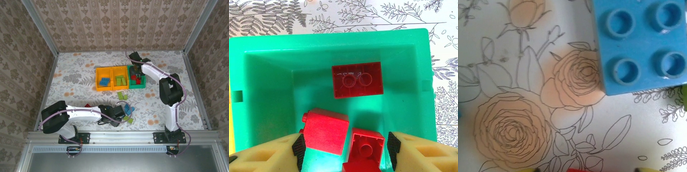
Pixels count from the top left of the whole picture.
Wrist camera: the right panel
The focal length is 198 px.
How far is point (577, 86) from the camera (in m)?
0.091
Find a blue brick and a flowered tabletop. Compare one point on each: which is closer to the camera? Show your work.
Blue brick: pixel (638, 35), depth ≈ 6.9 cm
Flowered tabletop: pixel (521, 84), depth ≈ 9.0 cm
Comparison: 6.9 < 9.0
Answer: blue brick
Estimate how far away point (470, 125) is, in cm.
9.3
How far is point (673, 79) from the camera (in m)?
0.071
